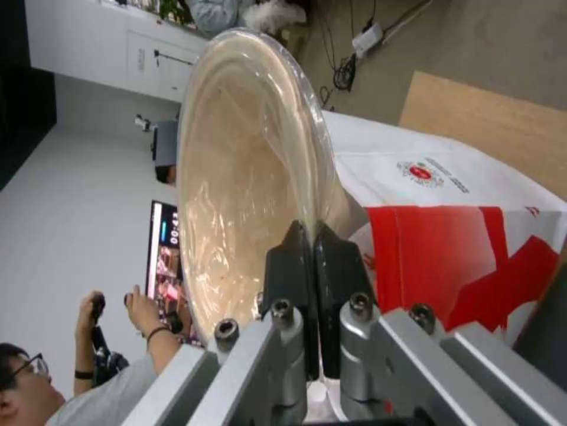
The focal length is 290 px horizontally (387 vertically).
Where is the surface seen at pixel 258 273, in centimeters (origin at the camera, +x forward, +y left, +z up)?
(20.3, 1.7, -3.0)

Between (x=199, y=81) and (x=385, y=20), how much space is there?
5.927 ft

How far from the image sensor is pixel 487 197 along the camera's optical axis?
275 millimetres

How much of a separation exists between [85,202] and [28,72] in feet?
6.226

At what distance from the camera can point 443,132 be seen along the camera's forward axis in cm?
48.5

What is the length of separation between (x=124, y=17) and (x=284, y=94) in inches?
196.98

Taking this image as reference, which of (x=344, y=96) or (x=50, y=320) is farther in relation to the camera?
(x=50, y=320)

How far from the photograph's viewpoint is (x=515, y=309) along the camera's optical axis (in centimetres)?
27.4

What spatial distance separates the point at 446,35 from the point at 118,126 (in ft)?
16.362

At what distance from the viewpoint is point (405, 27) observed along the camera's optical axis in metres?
1.518

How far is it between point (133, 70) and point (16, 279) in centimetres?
274.8

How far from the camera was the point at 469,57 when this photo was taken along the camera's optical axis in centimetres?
118.2

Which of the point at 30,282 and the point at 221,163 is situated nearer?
the point at 221,163

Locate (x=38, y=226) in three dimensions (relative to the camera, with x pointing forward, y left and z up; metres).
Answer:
(3.366, 2.920, -0.090)

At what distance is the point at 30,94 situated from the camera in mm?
4147

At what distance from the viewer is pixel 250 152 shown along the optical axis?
0.639 ft

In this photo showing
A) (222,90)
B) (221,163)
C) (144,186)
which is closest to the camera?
(222,90)

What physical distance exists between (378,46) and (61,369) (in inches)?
125.09

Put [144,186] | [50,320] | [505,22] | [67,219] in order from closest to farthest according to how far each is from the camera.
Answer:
1. [505,22]
2. [50,320]
3. [67,219]
4. [144,186]

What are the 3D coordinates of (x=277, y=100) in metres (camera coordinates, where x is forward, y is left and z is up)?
(0.144, 0.003, 0.044)

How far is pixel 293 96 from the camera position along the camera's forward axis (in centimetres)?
13.6

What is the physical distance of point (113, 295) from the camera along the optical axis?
120.28 inches

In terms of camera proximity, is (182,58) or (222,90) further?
(182,58)
